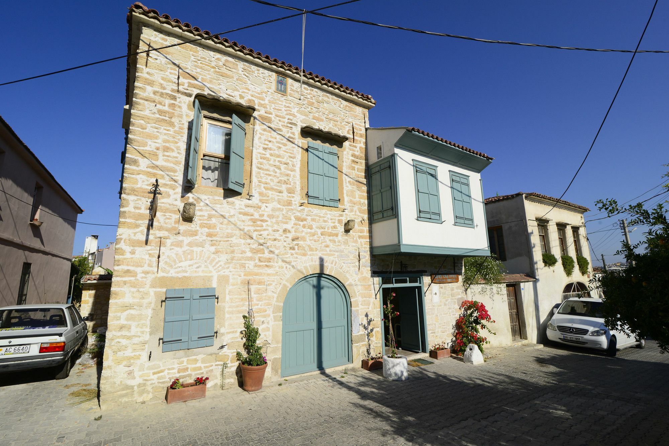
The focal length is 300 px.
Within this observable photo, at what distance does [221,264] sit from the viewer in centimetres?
605

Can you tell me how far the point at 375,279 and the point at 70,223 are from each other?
1759cm

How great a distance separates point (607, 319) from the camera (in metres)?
4.41

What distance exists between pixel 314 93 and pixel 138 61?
157 inches

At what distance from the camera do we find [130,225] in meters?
5.31

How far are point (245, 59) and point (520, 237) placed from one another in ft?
42.2

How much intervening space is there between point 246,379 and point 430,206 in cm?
610

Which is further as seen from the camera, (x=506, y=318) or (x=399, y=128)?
(x=506, y=318)

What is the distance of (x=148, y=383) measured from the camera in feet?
16.9

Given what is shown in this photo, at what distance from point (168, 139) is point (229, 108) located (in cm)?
153

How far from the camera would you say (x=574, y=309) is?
36.6 ft

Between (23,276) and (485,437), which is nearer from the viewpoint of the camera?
(485,437)

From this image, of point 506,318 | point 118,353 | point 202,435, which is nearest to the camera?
point 202,435

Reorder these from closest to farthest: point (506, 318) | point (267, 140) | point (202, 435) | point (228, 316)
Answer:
point (202, 435) → point (228, 316) → point (267, 140) → point (506, 318)

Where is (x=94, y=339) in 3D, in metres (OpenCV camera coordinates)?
(-7.48, 3.63, 9.30)

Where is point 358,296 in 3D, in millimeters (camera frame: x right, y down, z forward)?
(624, 1906, 7781)

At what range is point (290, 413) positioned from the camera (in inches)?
194

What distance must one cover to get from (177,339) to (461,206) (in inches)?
319

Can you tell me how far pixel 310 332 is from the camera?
702cm

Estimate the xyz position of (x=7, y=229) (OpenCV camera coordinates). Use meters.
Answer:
(-10.30, 0.21, 9.40)

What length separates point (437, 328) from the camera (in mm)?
8922

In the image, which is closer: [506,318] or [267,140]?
[267,140]

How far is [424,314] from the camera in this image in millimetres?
8656
